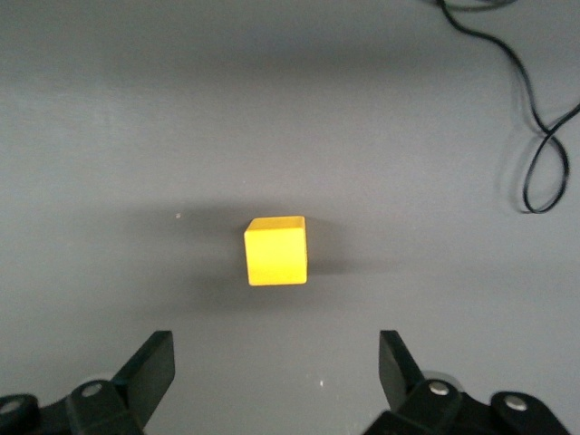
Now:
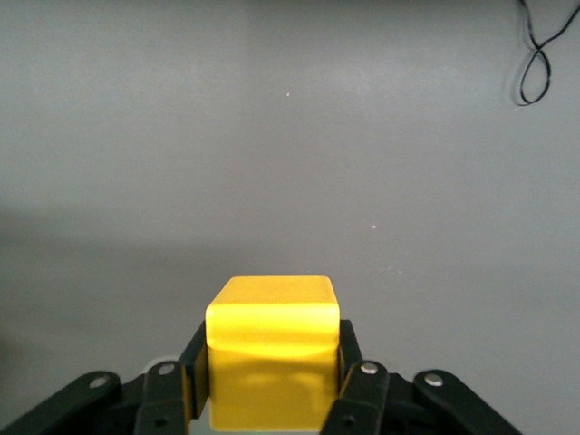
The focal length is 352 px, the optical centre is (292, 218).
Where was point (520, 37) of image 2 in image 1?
[519, 115]
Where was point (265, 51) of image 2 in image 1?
[139, 154]
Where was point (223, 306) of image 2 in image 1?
moved
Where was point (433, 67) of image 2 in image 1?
[390, 164]
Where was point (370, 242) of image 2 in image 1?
[317, 402]
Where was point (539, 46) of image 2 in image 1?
[549, 130]
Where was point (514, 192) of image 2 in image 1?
[521, 331]
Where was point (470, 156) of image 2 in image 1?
[454, 285]
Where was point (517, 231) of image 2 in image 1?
[529, 382]
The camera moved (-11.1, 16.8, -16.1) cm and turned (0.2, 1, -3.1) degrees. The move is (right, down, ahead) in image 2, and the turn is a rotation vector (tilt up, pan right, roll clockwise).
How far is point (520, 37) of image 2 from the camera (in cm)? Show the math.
In image 1: (519, 115)
Lens distortion: small
Without the rotation = (519, 115) rotated by (-0.2, -1, 3.1) degrees = (515, 130)
Parallax in y = 130 - 37 = 93 px
Pixels from centre = 130 - 218 = -88 px
Depth = (focal length · move down - pixels from centre · move ahead) / parallax = (352 · 16.8 - (-88) · (-16.1)) / 93 = (5913.6 - 1416.8) / 93 = 4496.8 / 93 = 48.4 cm
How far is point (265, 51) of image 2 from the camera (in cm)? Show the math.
In image 1: (139, 154)
Lens distortion: small
Without the rotation = (139, 154) rotated by (-0.2, -1, 3.1) degrees = (135, 146)
Parallax in x = 135 - 265 = -130 px
Pixels from centre = 135 - 292 = -157 px
Depth = (focal length · move right - pixels from centre · move ahead) / parallax = (352 · (-11.1) - (-157) · (-16.1)) / (-130) = (-3907.2 - 2527.7) / (-130) = -6434.9 / (-130) = 49.5 cm
